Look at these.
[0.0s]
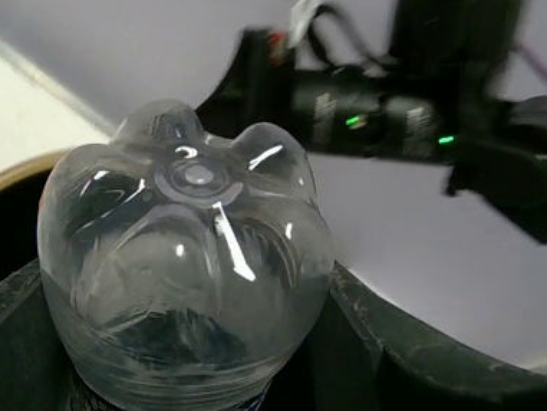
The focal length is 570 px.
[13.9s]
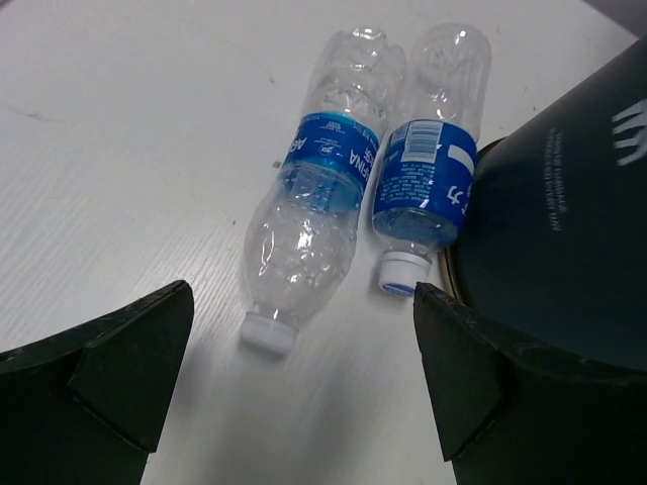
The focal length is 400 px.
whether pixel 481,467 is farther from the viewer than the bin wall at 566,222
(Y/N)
N

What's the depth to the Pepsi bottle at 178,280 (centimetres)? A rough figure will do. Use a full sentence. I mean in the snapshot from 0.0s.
The Pepsi bottle at 178,280 has a depth from the camera of 10 cm.

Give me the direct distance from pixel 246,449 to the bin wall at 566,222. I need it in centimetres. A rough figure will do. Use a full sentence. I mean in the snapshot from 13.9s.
The straight-line distance between pixel 246,449 and the bin wall at 566,222 is 22 cm.

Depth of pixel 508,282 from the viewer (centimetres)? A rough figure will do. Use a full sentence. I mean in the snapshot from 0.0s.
From the lens, pixel 508,282 is about 73 cm away.

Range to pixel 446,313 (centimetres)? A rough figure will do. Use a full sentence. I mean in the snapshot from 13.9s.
Measured from the camera, pixel 446,313 is 11 cm away.

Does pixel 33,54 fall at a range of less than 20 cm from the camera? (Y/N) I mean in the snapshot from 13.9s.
N

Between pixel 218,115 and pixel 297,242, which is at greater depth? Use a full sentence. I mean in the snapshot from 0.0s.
As for pixel 218,115 and pixel 297,242, the farther away is pixel 218,115.

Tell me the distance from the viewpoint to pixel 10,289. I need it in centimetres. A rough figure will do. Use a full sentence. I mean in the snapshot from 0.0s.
Measured from the camera, pixel 10,289 is 11 cm away.

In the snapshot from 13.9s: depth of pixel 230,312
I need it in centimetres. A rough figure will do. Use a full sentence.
Seen from the camera, pixel 230,312 lies at a depth of 25 cm.

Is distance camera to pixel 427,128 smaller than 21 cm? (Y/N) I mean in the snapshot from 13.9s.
N

